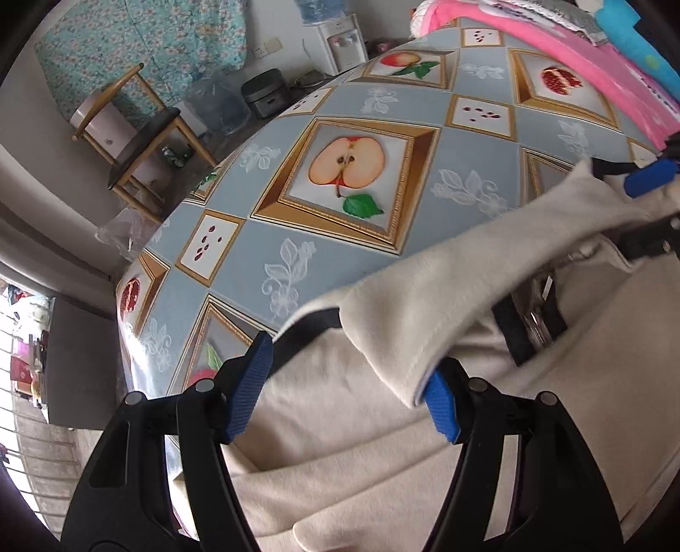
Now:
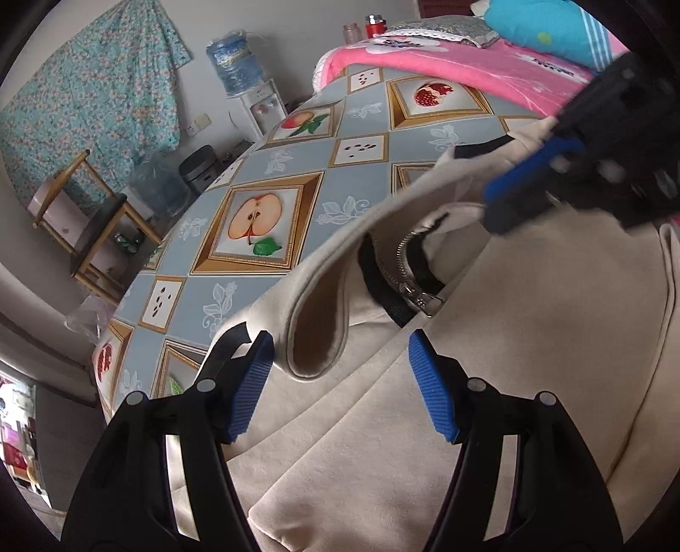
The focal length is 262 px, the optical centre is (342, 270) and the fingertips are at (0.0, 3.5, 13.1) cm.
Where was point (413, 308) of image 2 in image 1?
[534, 345]
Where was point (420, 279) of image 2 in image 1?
[545, 310]
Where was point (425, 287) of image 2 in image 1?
[547, 322]
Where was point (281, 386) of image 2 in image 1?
[362, 400]
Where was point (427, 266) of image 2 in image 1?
[555, 293]
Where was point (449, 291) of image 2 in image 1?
[578, 334]
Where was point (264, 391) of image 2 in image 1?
[333, 399]
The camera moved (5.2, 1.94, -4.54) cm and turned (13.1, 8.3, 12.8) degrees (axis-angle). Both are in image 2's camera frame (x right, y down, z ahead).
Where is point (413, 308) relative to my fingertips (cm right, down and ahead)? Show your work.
Same point in image 1: (534, 345)
Lens distortion: too large to triangulate
Depth ≈ 15.8 cm
Right of the camera ≈ 4.5 cm
Down from the camera ≈ 2.4 cm
Offset = (right, down, depth) - fingertips = (4.5, 2.4, 15.8) - (0.0, 3.5, 13.1) = (4.5, -1.1, 2.7) cm
Between the fingers? no
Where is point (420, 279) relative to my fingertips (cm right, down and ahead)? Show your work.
Same point in image 1: (545, 310)
Lens distortion: too large to triangulate
Depth ≈ 16.8 cm
Right of the camera ≈ 5.2 cm
Down from the camera ≈ 0.6 cm
Offset = (right, down, depth) - fingertips = (5.2, 0.6, 16.8) - (0.0, 3.5, 13.1) = (5.2, -2.9, 3.7) cm
Between the fingers? no
